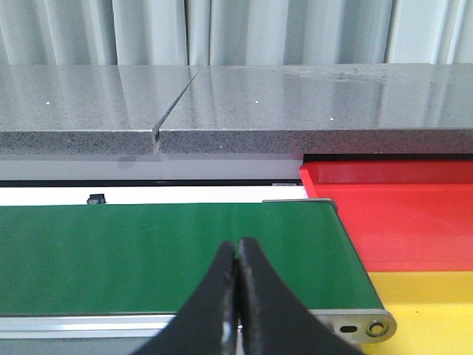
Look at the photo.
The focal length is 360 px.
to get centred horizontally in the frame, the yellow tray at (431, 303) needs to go left.
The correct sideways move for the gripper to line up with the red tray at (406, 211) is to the right.
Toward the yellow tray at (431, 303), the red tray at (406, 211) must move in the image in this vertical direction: down.
